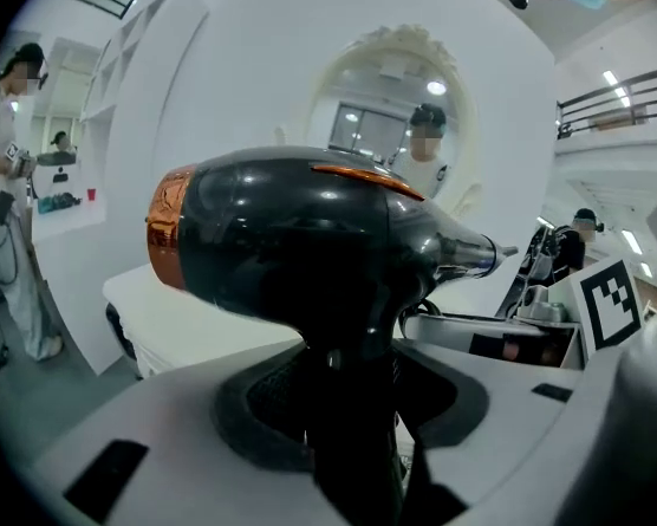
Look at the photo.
Distance from camera: which is greater, the point at (248, 238) or the point at (366, 135)?
point at (366, 135)
Can you tell how far the point at (257, 174) is from the camera? Report lengths in mm. Digits only.
75
Distance from camera: which is greater, the point at (279, 121) or the point at (493, 328)?
point at (279, 121)
What's the camera's distance to the point at (206, 123)? Report lengths in mm. Digits only.
505
